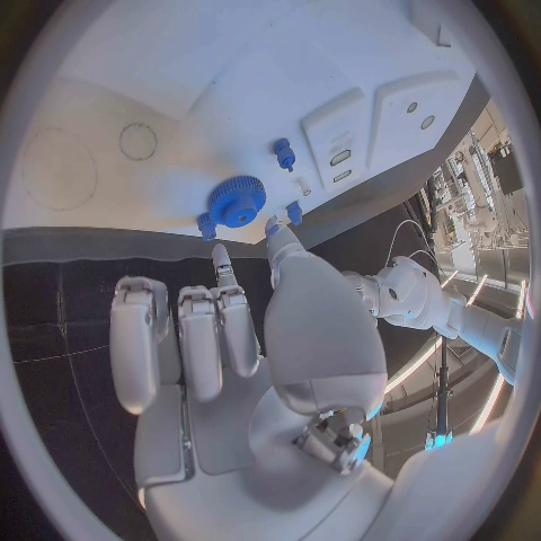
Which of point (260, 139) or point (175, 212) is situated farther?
point (175, 212)

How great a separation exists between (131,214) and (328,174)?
204mm

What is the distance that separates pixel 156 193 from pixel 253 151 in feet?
0.271

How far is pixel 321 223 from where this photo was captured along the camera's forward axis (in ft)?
1.203

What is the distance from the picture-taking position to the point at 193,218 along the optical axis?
6.04 inches

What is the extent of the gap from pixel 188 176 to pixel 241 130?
0.050 meters

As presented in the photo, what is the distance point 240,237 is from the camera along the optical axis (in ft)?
0.853

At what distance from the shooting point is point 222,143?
0.088m

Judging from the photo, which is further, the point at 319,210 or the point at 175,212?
the point at 319,210

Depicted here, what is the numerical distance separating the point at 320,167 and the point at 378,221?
0.604 m

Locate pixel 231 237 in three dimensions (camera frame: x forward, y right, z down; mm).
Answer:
(245, -56, -43)

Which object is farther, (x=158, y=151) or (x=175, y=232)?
(x=175, y=232)

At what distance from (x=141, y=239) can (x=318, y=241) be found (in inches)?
22.66

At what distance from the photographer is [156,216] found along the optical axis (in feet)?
0.402

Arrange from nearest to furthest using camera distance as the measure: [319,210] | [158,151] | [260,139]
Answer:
[158,151] < [260,139] < [319,210]

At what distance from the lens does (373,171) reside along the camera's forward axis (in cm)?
17.5

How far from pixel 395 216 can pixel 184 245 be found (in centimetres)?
76.8

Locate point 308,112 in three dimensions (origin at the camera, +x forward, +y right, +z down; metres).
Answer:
(0.082, 0.030, -0.089)

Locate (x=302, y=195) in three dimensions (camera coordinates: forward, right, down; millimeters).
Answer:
(198, 52, -83)

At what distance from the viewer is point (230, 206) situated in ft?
0.448

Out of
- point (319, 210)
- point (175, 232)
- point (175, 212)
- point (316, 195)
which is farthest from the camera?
point (319, 210)

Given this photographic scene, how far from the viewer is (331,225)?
0.426 m

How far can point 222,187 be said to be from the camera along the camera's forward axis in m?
0.124
